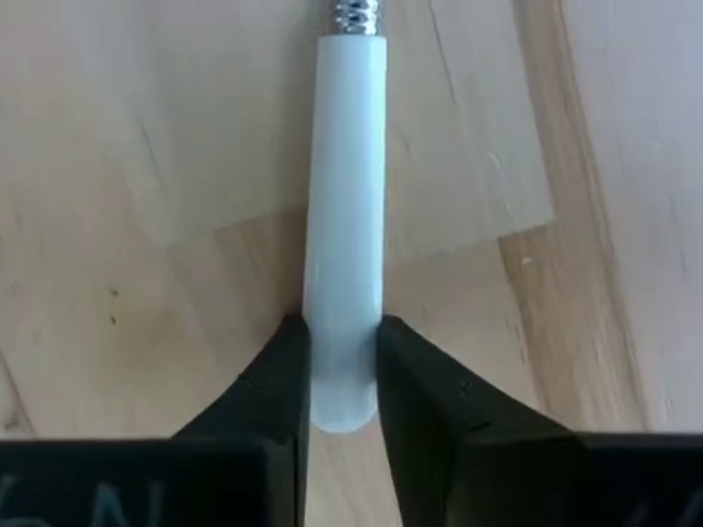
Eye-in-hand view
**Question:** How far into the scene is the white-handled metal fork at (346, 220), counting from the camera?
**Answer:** 9.4 cm, roughly.

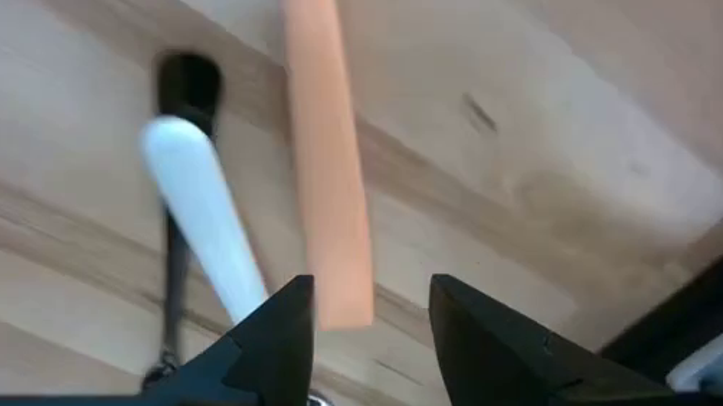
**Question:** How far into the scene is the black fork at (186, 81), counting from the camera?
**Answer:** 12.1 cm, roughly.

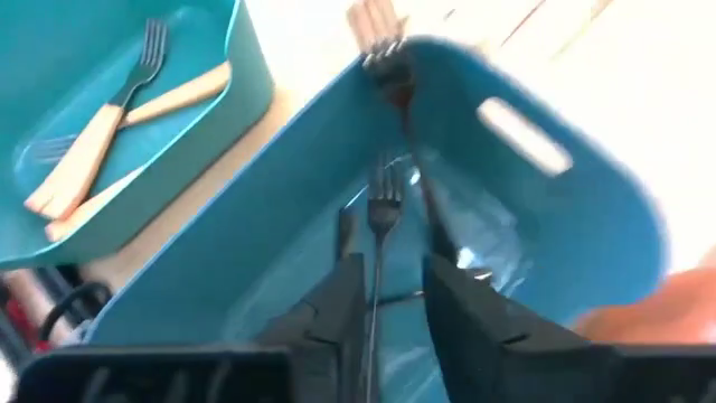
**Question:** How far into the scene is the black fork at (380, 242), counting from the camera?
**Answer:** 29.2 cm, roughly.

